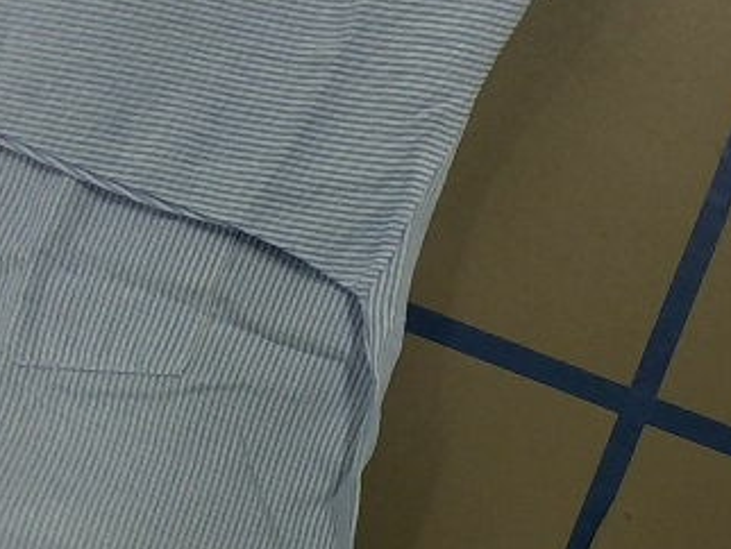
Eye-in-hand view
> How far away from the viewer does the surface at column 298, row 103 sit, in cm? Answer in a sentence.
From the viewpoint of this photo, the surface at column 298, row 103 is 36.4 cm away.
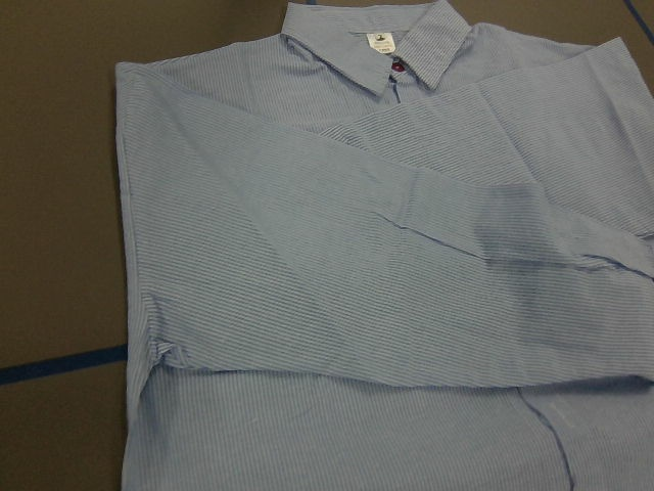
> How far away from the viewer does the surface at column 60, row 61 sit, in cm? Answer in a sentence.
From the viewpoint of this photo, the surface at column 60, row 61 is 37.7 cm away.
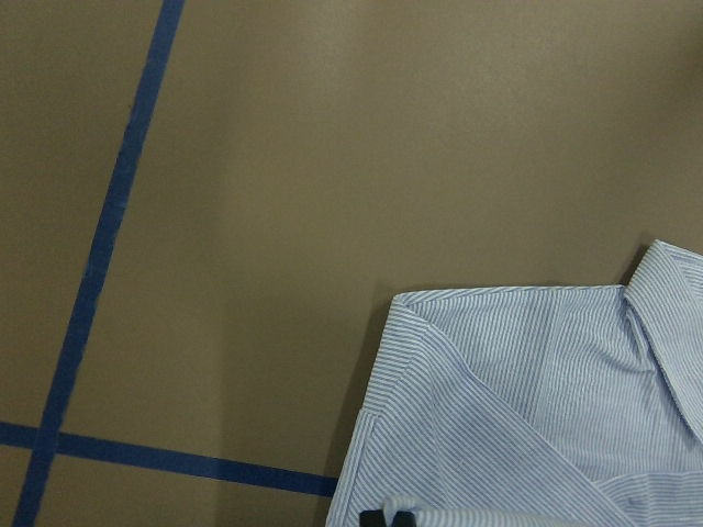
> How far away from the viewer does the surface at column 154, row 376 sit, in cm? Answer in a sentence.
From the viewpoint of this photo, the surface at column 154, row 376 is 24.7 cm away.
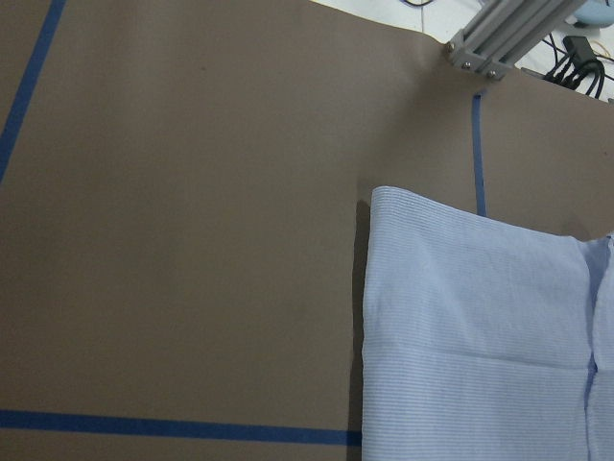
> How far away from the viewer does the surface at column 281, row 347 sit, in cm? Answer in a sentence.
From the viewpoint of this photo, the surface at column 281, row 347 is 32.4 cm away.
